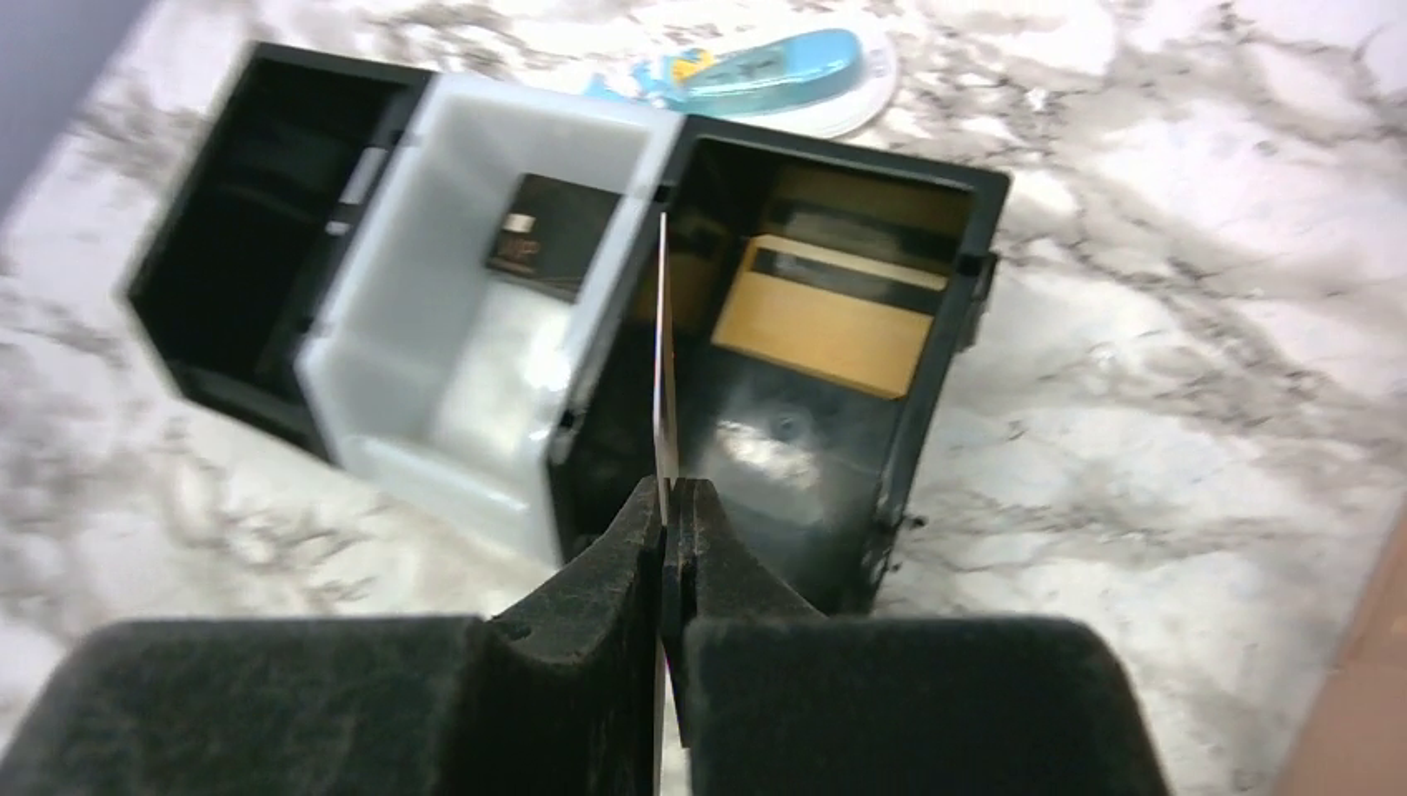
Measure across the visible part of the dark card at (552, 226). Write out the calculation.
Physical size ≈ 5.4 cm
Edges: (527, 283), (573, 182)
Size in the image = sqrt((573 - 527)^2 + (283 - 182)^2) = 111 px
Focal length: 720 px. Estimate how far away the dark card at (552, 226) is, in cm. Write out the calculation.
Distance from the camera = focal length * physical size / size in the image = 720 * 5.4 / 111 = 35.0 cm
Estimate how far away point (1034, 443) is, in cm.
28.1
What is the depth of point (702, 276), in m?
0.299
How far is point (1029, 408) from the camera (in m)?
0.285
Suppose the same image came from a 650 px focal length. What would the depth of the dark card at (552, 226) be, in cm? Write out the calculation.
Distance from the camera = focal length * physical size / size in the image = 650 * 5.4 / 111 = 31.6 cm
